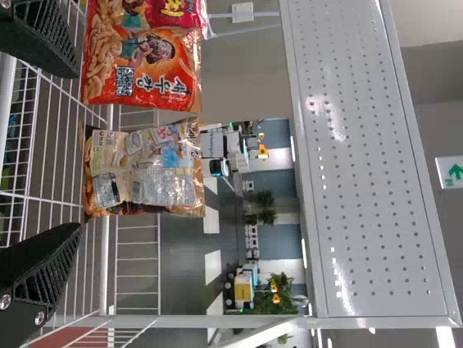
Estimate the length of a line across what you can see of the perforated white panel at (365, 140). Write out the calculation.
Actual size ≈ 19.9 cm
Edges: (297, 155), (418, 129)
Size in the image = sqrt((418 - 297)^2 + (155 - 129)^2) = 124 px
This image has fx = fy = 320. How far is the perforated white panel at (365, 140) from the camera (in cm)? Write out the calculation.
Depth = focal length * actual size / size in the image = 320 * 19.9 / 124 = 51.4 cm
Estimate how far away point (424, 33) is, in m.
1.558
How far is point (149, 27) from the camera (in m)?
0.614
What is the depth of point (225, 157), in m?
4.698
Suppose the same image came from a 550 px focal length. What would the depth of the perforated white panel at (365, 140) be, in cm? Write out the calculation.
Depth = focal length * actual size / size in the image = 550 * 19.9 / 124 = 88.3 cm
